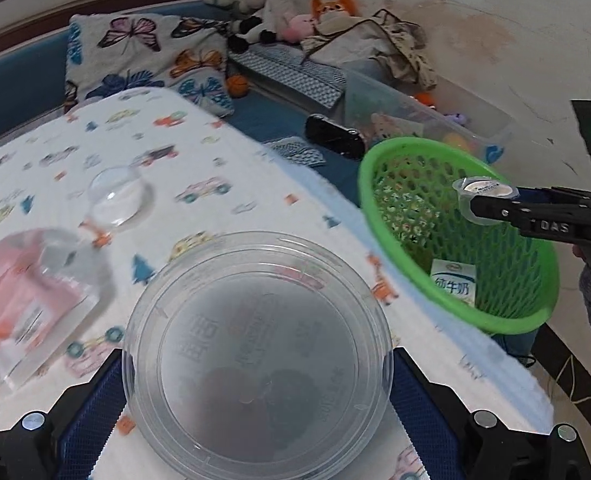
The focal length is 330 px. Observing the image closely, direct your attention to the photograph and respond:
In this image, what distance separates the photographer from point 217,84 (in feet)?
3.41

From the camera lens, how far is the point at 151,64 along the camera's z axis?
91.6 centimetres

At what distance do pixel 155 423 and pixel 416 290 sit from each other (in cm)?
21.4

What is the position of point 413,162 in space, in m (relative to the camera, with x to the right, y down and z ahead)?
(0.156, -0.102, 0.414)

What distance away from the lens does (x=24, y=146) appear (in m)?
0.34

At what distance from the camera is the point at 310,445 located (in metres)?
0.10

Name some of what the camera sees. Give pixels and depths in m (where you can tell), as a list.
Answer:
- patterned tablecloth (14, 196): 0.273 m
- clear round container (258, 364)

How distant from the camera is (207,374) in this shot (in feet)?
0.34

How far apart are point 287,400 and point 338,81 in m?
0.97

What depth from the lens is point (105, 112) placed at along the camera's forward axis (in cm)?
40.7

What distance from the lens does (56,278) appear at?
173 mm

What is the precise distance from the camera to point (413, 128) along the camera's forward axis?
73.2 centimetres

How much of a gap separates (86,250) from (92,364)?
0.08 meters

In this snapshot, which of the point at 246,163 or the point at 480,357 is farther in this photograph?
the point at 246,163

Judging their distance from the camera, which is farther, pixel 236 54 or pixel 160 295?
pixel 236 54

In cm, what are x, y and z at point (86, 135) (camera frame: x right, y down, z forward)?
(-27.0, -14.4, 36.2)

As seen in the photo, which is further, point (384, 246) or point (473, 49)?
point (473, 49)

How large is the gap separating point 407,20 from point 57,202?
1.05 metres
